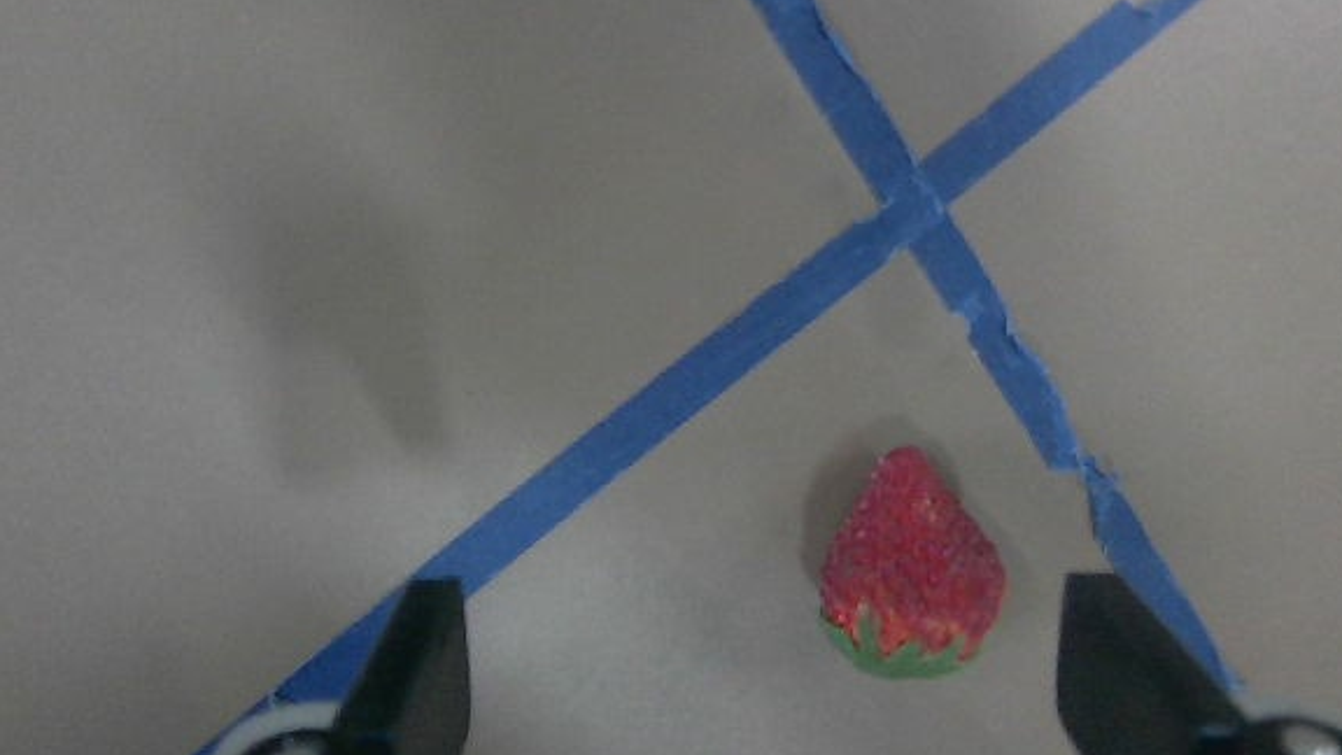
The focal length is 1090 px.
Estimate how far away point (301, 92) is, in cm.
16.4
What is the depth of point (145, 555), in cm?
17.1
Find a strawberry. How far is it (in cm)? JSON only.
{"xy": [912, 574], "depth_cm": 17.8}
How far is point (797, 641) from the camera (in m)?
0.203
